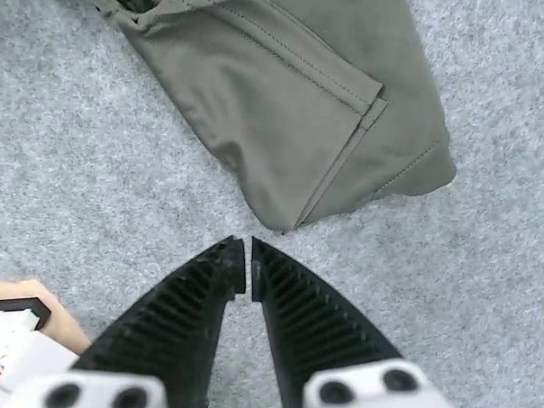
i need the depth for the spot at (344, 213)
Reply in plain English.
Close to 25.4 centimetres.
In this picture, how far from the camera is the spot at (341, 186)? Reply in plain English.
The spot at (341, 186) sits about 24.6 centimetres away.
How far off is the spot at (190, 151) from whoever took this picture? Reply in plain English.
I'd say 23.0 centimetres.
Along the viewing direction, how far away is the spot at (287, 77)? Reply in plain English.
22.1 centimetres or so.
